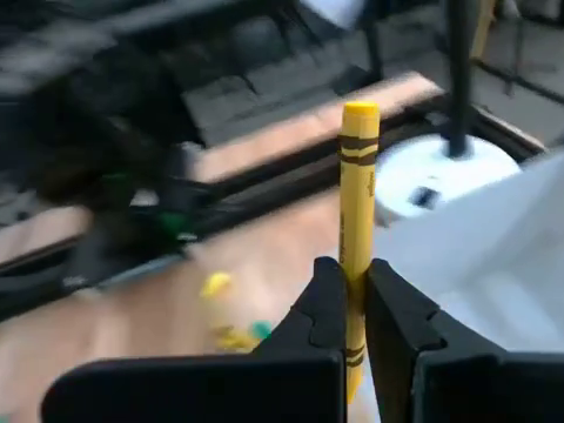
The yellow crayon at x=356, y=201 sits 89 mm from the camera.
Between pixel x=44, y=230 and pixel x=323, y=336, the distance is 537 mm.
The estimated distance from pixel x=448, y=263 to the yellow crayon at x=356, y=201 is 184 mm.
